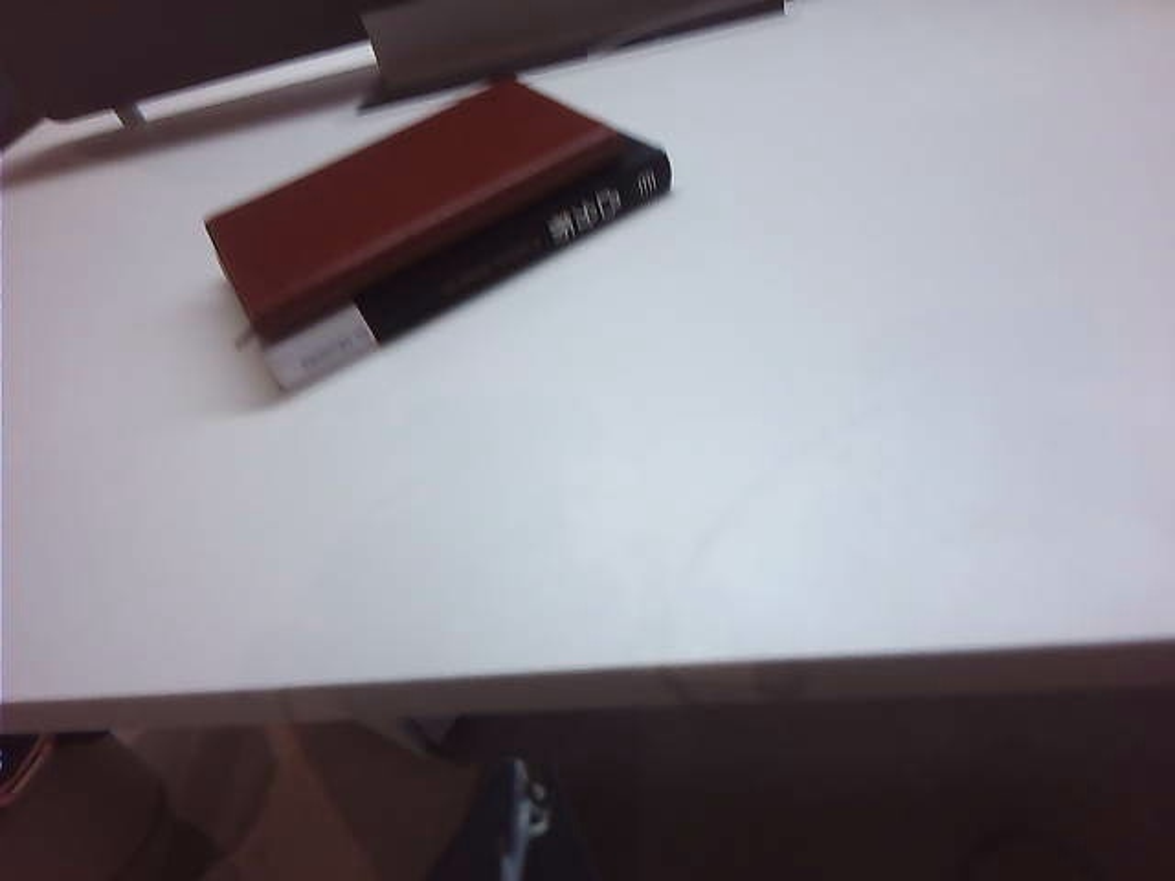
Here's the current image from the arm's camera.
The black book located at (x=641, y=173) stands 0.023 metres high.
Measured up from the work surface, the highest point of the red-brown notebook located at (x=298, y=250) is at 0.045 metres.
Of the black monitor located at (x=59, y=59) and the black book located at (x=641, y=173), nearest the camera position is the black book.
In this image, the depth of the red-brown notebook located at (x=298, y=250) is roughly 0.451 metres.
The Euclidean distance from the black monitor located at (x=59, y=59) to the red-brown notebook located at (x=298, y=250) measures 0.613 metres.
